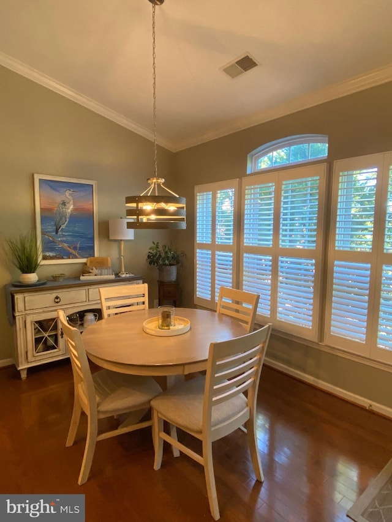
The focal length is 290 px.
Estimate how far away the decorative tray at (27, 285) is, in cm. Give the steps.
Edges: (11, 285), (46, 282)
Actual size ≈ 36.6 cm
Size in pixels = sqrt((46 - 11)^2 + (285 - 282)^2) = 35 px
Distance = focal length * actual size / size in pixels = 290 * 36.6 / 35 = 303.3 cm
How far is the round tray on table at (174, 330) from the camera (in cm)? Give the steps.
Edges: (142, 327), (190, 325)
Actual size ≈ 34.7 cm
Size in pixels = sqrt((190 - 142)^2 + (327 - 325)^2) = 48 px
Distance = focal length * actual size / size in pixels = 290 * 34.7 / 48 = 209.6 cm
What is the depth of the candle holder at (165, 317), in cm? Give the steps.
Edges: (166, 305), (165, 329)
Actual size ≈ 17.6 cm
Size in pixels = sqrt((166 - 165)^2 + (329 - 305)^2) = 24 px
Distance = focal length * actual size / size in pixels = 290 * 17.6 / 24 = 212.7 cm
